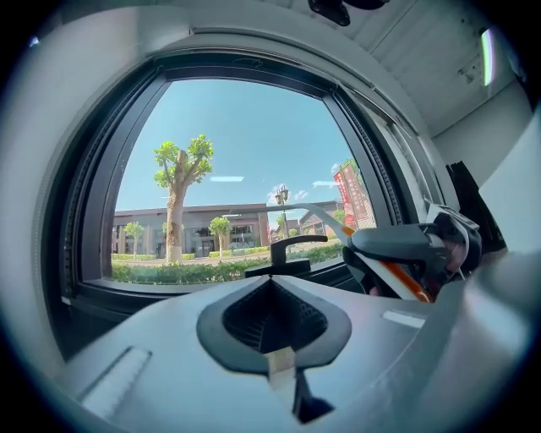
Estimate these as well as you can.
Q: Of the two, the point at 361,150 and the point at 293,304, which one is farther back?
A: The point at 361,150.
Q: Tell me the distance from the viewpoint to the point at 257,298. (in m)
A: 0.082 metres.
Q: Distance from the point at 257,298 to the point at 363,155, in m?
A: 0.521 metres.
Q: Need the camera-distance difference: the point at 363,155 minus the point at 374,260. (in m)
A: 0.278 metres.
